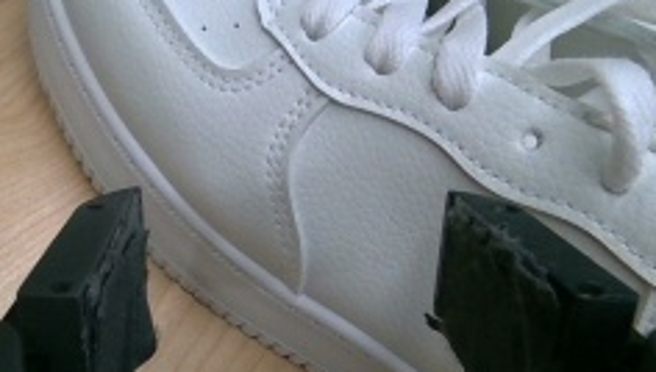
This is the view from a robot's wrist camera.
Is the surface at (87, 315) nearer to the camera than the surface at (440, 1), or the other way round?
Options: the surface at (440, 1) | the surface at (87, 315)
the surface at (87, 315)
Is the surface at (243, 337) nearer to the camera than the surface at (104, 254), or the other way round?
Options: the surface at (104, 254) | the surface at (243, 337)
the surface at (104, 254)
Quick one: depth of the surface at (643, 245)?
Options: 44.4 centimetres | 11.2 centimetres | 88.3 centimetres | 22.3 centimetres
11.2 centimetres
Find the real distance, not the image one, between the surface at (87, 315) and the surface at (643, 245).
Options: 14.4 centimetres | 9.3 centimetres | 22.3 centimetres
9.3 centimetres
How far into the scene is the surface at (357, 112), counting from the camera?
Options: 27.6 centimetres | 58.4 centimetres | 13.1 centimetres
13.1 centimetres
Is the surface at (334, 120) less than 20 centimetres from the camera?
Options: No | Yes
Yes
